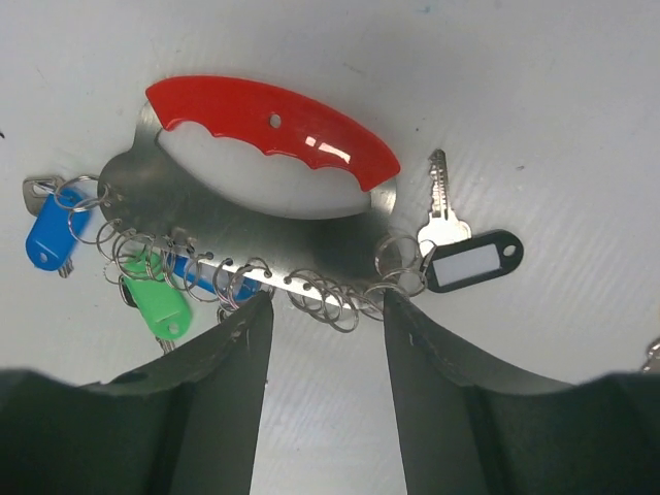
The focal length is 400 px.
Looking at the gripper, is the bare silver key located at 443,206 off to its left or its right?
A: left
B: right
B
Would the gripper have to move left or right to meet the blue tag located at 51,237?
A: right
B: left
B
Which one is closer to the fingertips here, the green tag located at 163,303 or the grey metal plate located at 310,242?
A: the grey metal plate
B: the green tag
A
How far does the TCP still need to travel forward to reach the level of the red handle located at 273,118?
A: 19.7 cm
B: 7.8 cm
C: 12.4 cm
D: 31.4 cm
B
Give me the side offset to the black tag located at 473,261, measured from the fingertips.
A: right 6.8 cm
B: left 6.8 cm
A
